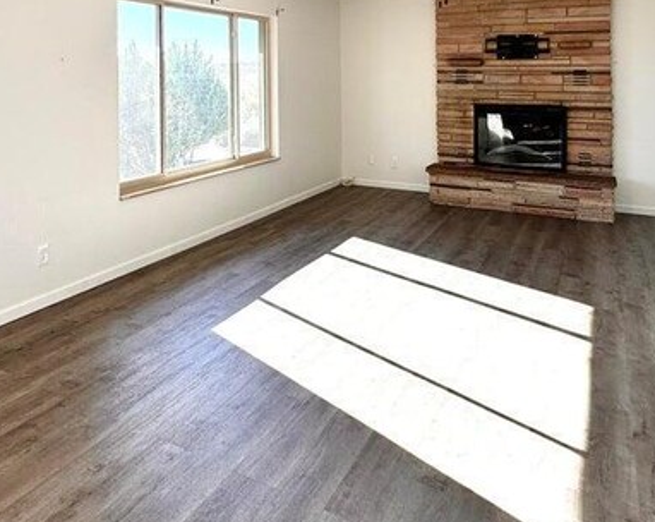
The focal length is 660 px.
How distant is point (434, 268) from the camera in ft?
16.8

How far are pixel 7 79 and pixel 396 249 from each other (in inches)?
129

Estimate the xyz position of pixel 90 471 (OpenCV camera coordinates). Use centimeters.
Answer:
(-88, 78, 238)

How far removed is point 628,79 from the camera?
22.8 feet

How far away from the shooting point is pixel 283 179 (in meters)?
7.20

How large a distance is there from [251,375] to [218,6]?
3787 mm

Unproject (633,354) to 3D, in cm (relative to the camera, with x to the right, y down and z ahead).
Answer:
(160, 49, 357)

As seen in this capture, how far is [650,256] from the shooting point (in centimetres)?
551

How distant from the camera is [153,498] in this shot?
223cm

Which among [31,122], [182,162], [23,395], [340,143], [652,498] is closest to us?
[652,498]

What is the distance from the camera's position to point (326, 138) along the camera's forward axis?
321 inches

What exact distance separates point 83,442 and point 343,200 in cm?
546

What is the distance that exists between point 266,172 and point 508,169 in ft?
8.87

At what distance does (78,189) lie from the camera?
171 inches

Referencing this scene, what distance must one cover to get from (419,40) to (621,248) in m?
3.60

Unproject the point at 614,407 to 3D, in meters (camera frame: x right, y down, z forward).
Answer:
(1.26, 0.64, 2.99)

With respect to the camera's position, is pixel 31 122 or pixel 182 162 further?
pixel 182 162

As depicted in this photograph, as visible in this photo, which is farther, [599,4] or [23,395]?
[599,4]

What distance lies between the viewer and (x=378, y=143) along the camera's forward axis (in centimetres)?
844

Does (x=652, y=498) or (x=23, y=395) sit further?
(x=23, y=395)

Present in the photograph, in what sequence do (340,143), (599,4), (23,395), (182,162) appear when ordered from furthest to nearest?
(340,143), (599,4), (182,162), (23,395)

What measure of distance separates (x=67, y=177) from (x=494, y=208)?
461 cm

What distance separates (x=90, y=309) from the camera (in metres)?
4.14
